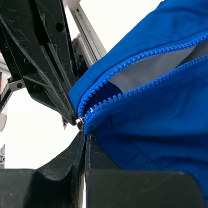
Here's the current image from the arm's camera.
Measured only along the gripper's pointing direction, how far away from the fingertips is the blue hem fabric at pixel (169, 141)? 1.0 cm.
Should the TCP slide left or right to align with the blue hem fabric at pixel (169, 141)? Right.
